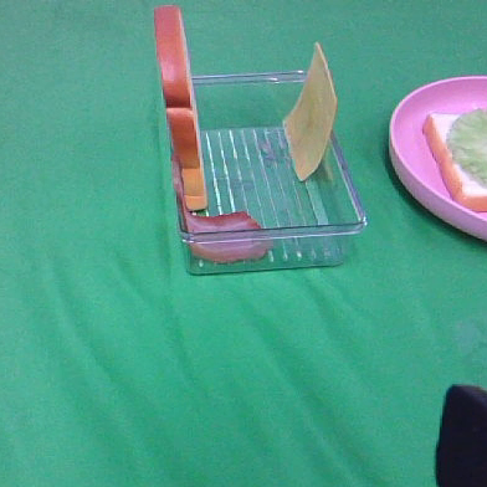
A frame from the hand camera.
How much more forward travel do the fingers need to be level with the green cloth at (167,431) in meters?

0.218 metres

Could you tell me how far to the left or right the green cloth is from the fingers in meters?

Left 0.012 metres

